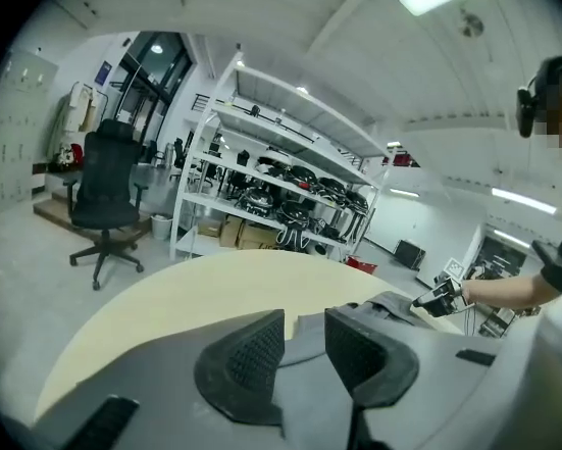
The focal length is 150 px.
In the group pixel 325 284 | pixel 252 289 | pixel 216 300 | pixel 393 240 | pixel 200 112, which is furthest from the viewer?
pixel 200 112

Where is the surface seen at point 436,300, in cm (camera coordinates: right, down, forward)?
(44.6, 21.5, 28.3)

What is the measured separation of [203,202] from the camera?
1328 mm

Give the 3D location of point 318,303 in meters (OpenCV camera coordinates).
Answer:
(0.088, 0.190, 0.335)

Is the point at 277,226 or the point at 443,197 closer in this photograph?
the point at 277,226

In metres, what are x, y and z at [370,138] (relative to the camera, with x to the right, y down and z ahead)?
(0.939, -0.972, 1.405)

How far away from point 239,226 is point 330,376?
1548mm

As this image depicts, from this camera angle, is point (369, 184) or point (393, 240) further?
point (393, 240)

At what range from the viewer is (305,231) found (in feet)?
5.20

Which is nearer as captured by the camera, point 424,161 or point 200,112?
point 424,161

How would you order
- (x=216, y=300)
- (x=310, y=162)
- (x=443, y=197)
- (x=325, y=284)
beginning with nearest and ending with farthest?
(x=216, y=300)
(x=325, y=284)
(x=310, y=162)
(x=443, y=197)

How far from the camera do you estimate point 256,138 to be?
1.73 m

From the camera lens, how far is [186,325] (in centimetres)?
18.5

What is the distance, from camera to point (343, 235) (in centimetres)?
164.5

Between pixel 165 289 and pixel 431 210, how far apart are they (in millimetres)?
5880

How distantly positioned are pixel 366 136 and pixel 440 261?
4.36 metres

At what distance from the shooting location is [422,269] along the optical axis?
3.35m

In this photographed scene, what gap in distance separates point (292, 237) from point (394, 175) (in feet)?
16.46

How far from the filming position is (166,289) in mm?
230

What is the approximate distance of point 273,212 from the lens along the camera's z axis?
171.8 cm

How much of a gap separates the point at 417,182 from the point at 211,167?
6582 mm

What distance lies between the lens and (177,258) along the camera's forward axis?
1423 millimetres

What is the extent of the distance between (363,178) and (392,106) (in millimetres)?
1554
